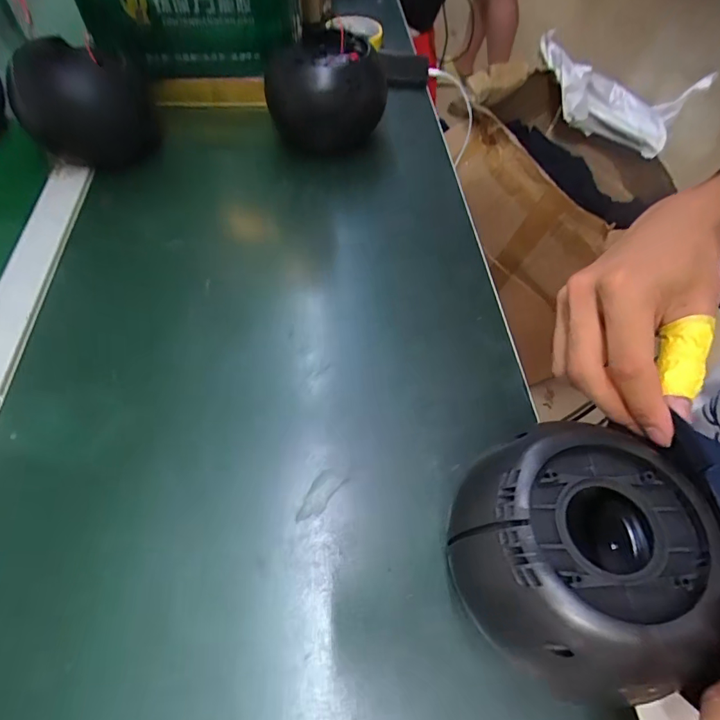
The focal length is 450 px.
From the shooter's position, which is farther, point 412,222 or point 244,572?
point 412,222

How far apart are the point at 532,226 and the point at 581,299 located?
62.1cm

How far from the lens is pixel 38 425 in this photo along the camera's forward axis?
1.078 feet

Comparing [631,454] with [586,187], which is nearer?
[631,454]

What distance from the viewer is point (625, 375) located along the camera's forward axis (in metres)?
0.23

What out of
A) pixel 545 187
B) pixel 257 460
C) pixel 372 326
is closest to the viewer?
pixel 257 460

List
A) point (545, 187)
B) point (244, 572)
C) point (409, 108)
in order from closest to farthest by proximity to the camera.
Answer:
point (244, 572), point (409, 108), point (545, 187)

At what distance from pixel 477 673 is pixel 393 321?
257 millimetres

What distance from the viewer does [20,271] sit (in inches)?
15.49

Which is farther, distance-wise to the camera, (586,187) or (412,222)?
(586,187)

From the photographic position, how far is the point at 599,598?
190mm

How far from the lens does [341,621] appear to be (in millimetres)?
258

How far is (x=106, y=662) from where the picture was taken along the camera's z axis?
0.25m

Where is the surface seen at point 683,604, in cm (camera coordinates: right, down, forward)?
(13.6, 10.3, 18.8)

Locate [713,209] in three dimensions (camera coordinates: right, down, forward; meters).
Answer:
(0.217, -0.092, 0.274)

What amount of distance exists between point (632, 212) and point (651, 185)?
88mm

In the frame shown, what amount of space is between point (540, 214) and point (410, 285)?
1.600ft

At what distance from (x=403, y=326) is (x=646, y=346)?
19.8cm

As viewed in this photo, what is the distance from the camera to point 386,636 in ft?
0.84

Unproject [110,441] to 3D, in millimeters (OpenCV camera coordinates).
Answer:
(-180, 59, 322)

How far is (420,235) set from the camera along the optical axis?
445 mm

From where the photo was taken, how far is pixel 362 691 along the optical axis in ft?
0.79

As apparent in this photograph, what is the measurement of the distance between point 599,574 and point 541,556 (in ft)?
0.09
